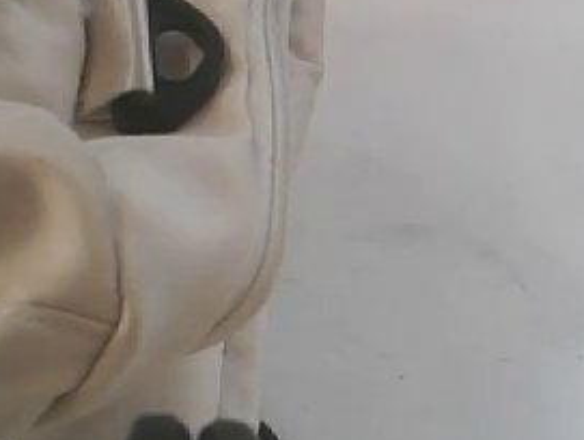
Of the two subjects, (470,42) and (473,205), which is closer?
(473,205)

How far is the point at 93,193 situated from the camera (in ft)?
0.609

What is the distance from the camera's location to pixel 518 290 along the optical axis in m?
0.394

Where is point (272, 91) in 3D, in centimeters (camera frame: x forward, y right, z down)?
(26.5, -0.5, -3.2)

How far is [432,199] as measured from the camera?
1.438 feet

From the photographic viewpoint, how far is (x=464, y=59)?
0.536 metres

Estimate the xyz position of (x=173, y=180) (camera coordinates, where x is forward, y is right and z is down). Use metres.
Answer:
(0.212, -0.024, -0.008)

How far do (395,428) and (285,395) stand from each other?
0.119 feet

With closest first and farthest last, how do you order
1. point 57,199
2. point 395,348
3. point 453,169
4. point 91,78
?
point 57,199 < point 91,78 < point 395,348 < point 453,169

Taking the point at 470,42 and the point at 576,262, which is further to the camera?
the point at 470,42

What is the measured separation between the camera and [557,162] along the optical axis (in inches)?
18.26

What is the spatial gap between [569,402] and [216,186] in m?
0.177

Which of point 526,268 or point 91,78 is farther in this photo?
point 526,268

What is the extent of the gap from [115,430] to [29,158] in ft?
0.491

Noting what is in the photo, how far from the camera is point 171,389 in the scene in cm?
34.2

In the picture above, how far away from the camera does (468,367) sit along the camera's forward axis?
1.181ft

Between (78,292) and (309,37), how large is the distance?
13.7 centimetres

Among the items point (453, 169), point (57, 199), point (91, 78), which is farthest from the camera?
point (453, 169)

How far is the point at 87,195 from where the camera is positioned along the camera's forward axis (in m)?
0.185

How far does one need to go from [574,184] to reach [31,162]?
311mm

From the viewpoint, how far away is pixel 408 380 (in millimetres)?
354

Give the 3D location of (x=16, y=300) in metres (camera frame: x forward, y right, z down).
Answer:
(0.184, -0.049, 0.014)

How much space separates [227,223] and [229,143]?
2.5 centimetres
